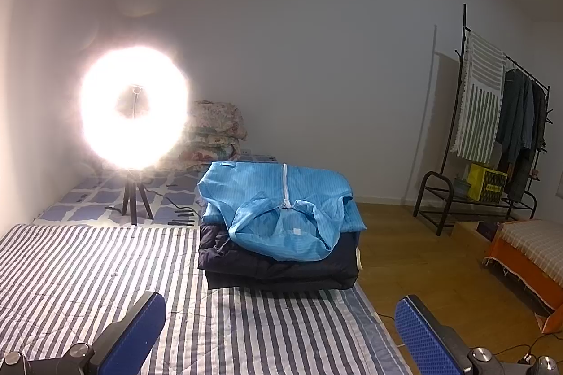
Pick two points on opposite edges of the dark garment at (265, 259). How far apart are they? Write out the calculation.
Physical span: about 29.2 cm
Opposite edges: (198, 255), (357, 266)
Span in the image = sqrt((357 - 198)^2 + (266 - 255)^2) = 159 px
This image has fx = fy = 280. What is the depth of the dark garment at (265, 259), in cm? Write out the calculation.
Distance from the camera = focal length * physical span / span in the image = 280 * 29.2 / 159 = 51.4 cm
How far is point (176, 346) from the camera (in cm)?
37.1
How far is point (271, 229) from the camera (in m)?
0.50
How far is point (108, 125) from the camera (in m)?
0.65
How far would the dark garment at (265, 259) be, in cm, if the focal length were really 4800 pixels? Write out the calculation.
Distance from the camera = focal length * physical span / span in the image = 4800 * 29.2 / 159 = 881.5 cm
